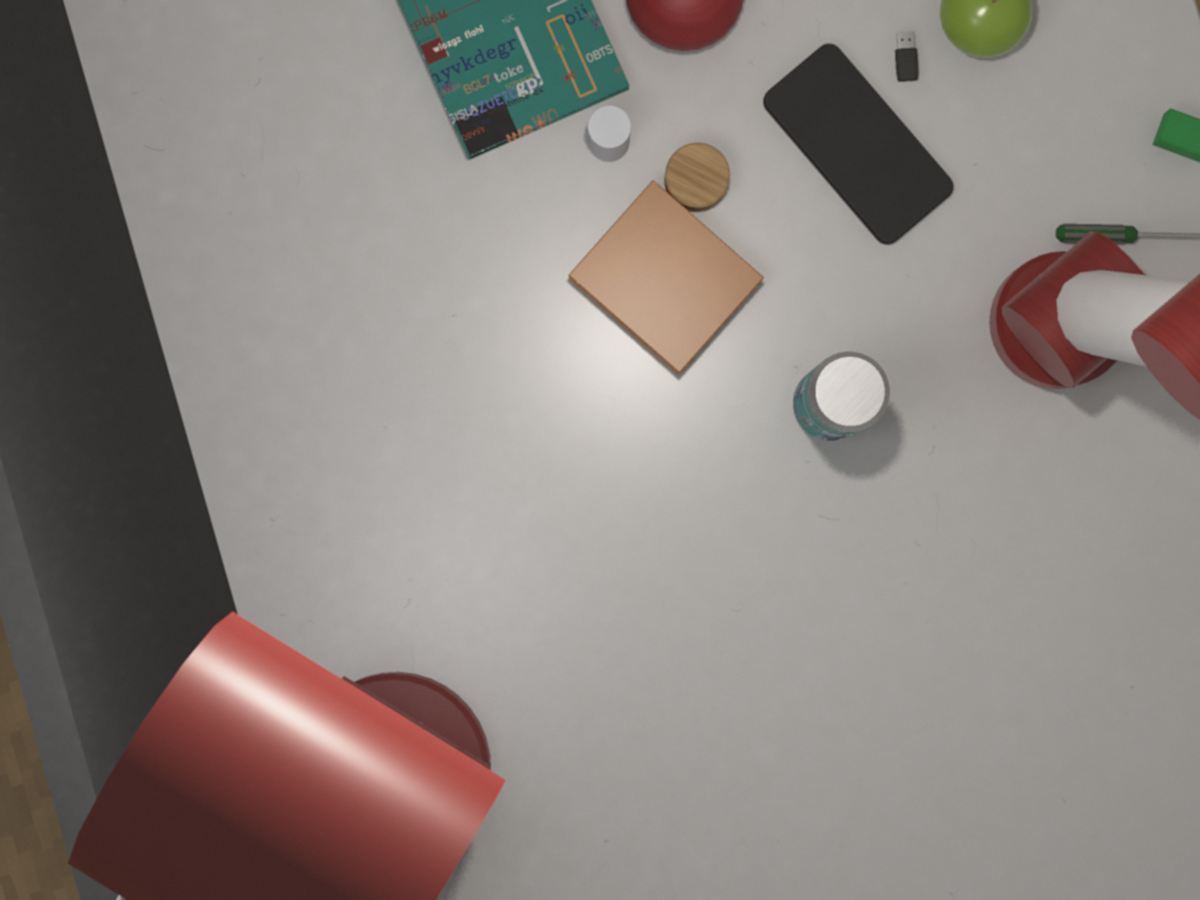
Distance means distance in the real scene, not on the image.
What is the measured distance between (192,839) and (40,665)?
1.191 ft

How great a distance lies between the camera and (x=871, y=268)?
1629mm

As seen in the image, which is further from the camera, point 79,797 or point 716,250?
point 716,250

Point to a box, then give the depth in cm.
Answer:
[665, 277], 160.1 cm

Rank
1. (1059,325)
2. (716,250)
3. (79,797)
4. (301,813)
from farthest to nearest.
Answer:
(716,250) > (1059,325) > (79,797) > (301,813)

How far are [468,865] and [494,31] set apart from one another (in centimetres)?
59.0

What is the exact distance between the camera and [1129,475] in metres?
1.623

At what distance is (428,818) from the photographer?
0.748 meters

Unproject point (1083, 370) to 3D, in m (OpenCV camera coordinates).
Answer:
(0.321, -0.053, 1.517)

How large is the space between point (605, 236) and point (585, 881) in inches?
17.88

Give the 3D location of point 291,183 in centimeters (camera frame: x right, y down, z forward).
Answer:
(-22.0, -19.0, 163.2)

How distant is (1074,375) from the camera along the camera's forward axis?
151.5 centimetres

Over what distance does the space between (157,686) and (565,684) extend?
0.406 metres

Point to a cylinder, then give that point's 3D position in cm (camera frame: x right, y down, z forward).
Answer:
[697, 176], at (6.8, -19.2, 160.6)

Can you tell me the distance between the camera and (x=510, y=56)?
5.316ft

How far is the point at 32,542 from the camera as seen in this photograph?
109.3 centimetres

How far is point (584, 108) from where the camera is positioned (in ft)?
5.357

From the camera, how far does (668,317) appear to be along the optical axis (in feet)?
5.248

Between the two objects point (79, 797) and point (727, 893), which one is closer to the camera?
point (79, 797)
